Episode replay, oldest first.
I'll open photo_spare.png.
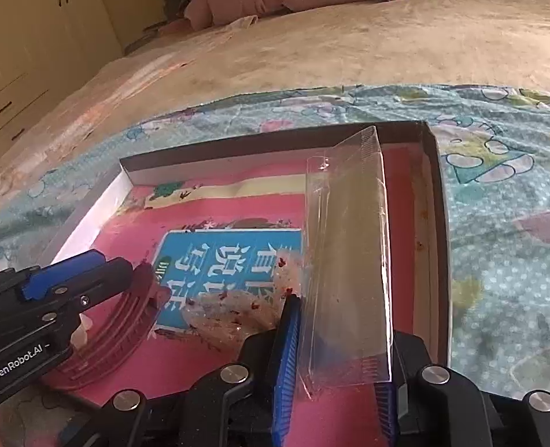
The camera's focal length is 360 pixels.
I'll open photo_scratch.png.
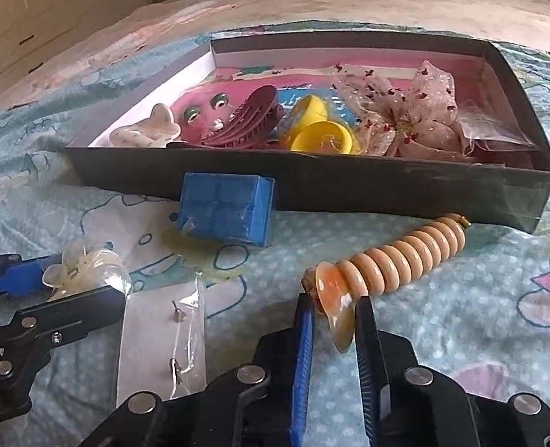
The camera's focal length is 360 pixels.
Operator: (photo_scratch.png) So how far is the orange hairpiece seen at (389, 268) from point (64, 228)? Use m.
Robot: Straight line: 0.205 m.
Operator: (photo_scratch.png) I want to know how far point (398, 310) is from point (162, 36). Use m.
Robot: Straight line: 0.732 m.
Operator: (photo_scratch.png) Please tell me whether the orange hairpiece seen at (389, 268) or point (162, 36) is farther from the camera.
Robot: point (162, 36)
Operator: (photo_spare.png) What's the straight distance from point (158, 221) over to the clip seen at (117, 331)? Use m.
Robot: They're about 0.121 m apart.
